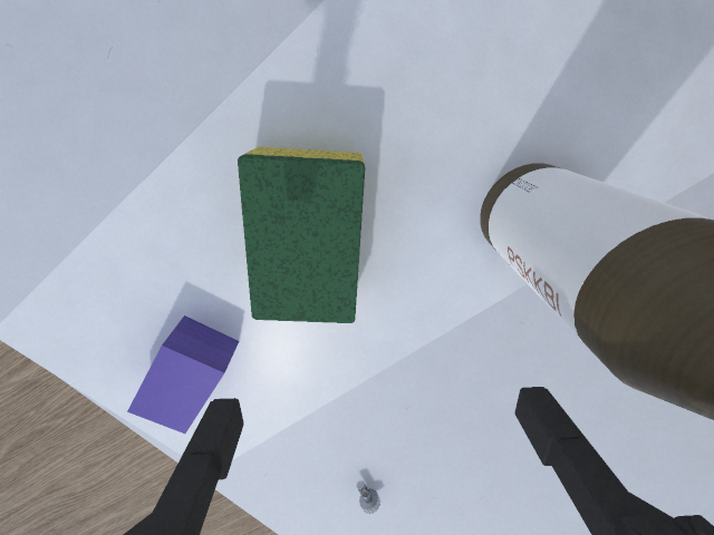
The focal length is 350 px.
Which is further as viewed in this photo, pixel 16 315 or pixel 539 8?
pixel 16 315

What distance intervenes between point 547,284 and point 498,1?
13.8cm

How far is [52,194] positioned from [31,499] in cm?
200.4

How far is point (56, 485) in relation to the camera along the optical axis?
1416mm

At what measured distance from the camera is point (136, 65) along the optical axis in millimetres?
177

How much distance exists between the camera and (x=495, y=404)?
0.943ft

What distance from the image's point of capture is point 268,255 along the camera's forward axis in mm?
186

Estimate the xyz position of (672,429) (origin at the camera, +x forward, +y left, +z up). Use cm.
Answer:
(30.5, -27.7, -14.3)

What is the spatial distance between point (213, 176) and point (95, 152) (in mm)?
65

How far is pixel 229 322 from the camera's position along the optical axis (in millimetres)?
247

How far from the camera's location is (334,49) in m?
0.175

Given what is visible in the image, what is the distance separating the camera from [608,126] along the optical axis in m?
0.193

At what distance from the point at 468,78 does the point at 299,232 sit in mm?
119

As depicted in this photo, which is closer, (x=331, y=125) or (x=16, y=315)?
(x=331, y=125)

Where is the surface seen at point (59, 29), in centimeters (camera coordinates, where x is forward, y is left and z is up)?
(16.9, 14.5, 11.6)

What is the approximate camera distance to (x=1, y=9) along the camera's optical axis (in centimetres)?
16.6

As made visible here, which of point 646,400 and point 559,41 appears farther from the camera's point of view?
point 646,400
